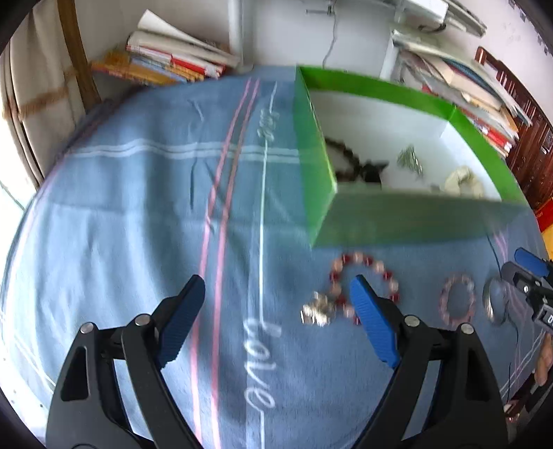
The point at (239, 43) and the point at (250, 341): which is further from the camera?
the point at (239, 43)
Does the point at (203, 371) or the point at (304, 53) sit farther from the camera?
the point at (304, 53)
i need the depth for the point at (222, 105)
approx. 0.275 m
